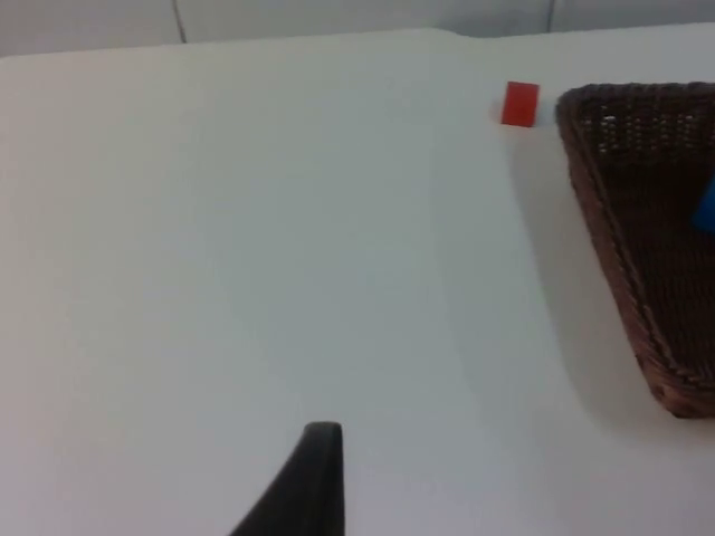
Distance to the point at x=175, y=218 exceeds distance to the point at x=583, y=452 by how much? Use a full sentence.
From the camera, the point at x=175, y=218 is more distant than the point at x=583, y=452 by 134mm.
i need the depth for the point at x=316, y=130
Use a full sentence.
The point at x=316, y=130 sits 635mm from the camera.
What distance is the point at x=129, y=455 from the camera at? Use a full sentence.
The point at x=129, y=455 lies at roughly 425mm from the camera.
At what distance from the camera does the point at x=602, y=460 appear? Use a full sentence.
The point at x=602, y=460 lies at roughly 422mm from the camera.
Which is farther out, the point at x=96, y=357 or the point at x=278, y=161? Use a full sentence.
In this photo, of the point at x=96, y=357 and the point at x=278, y=161, the more distant one is the point at x=278, y=161.
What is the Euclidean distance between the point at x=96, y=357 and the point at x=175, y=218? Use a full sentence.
The point at x=96, y=357 and the point at x=175, y=218 sit about 139mm from each other.
